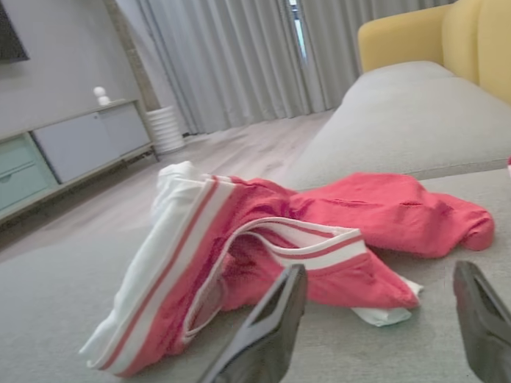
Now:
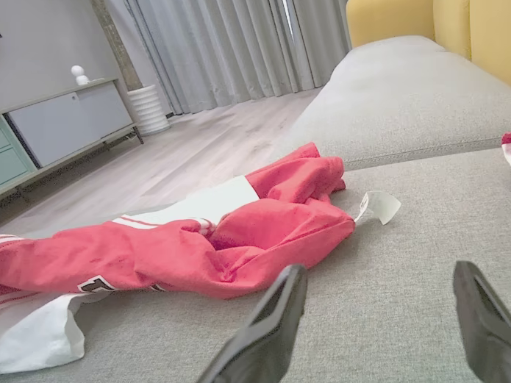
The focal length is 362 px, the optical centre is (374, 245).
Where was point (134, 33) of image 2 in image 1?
[155, 57]
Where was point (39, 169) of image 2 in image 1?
[60, 185]
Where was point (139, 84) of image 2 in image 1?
[157, 105]
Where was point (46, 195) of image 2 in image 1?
[65, 210]
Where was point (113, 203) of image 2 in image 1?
[130, 218]
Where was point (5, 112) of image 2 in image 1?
[30, 129]
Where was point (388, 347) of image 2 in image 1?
[405, 345]
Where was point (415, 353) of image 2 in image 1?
[429, 350]
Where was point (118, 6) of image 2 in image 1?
[140, 32]
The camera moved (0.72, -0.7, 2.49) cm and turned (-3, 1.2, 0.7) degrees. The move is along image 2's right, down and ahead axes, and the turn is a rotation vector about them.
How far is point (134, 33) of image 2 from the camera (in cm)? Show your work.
In image 1: (155, 57)
Lens distortion: too large to triangulate
Depth by eye ≈ 322.9 cm
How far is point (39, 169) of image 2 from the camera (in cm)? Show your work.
In image 1: (60, 185)
Lens distortion: too large to triangulate
Depth by eye ≈ 192.2 cm
